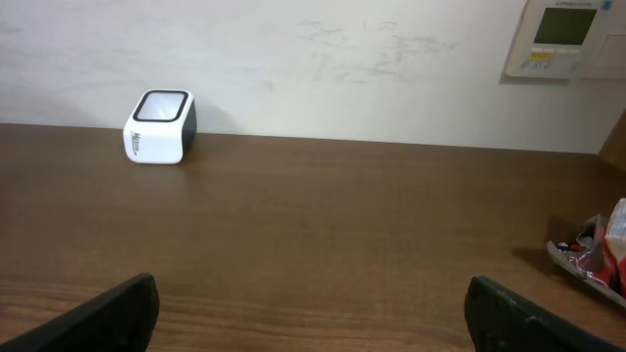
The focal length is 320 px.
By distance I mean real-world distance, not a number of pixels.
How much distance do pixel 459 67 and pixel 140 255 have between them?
56.7 centimetres

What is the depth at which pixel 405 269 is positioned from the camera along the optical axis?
33.4cm

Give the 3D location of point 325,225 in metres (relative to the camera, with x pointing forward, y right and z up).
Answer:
(0.392, 0.018, -0.062)

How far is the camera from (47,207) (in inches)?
15.72

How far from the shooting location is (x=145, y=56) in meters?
0.57

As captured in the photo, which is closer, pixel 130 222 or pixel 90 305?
pixel 90 305

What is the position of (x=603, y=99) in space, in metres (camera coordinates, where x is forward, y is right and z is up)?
(0.571, 0.531, 0.137)

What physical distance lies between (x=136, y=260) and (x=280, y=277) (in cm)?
15.2

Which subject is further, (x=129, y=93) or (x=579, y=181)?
(x=129, y=93)

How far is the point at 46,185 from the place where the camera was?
444 millimetres

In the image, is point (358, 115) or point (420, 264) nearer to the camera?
point (420, 264)

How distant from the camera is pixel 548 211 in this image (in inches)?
17.29

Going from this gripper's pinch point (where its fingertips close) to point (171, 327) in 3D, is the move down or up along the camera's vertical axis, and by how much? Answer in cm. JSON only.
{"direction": "down", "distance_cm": 9.3}

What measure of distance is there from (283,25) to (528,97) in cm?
46.1

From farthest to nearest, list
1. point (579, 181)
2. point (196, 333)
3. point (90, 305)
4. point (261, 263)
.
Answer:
point (579, 181) > point (261, 263) > point (196, 333) > point (90, 305)

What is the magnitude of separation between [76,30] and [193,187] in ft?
1.23

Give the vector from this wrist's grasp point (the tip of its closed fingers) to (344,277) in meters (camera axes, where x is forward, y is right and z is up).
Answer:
(0.226, 0.035, -0.069)

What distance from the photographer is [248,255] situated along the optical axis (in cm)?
34.1

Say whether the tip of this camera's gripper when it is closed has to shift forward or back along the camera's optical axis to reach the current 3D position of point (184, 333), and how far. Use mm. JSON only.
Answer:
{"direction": "forward", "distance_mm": 166}

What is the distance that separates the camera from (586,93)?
56.7 cm

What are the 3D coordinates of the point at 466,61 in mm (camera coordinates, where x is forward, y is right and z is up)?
(551, 273, 199)

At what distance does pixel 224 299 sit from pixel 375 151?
0.39 meters

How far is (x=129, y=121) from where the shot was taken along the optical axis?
0.50 metres

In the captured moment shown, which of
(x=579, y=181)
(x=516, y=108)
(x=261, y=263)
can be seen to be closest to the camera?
(x=261, y=263)

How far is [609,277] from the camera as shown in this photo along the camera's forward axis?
0.31 m

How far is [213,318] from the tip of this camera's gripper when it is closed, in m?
0.22

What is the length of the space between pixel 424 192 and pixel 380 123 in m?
0.19
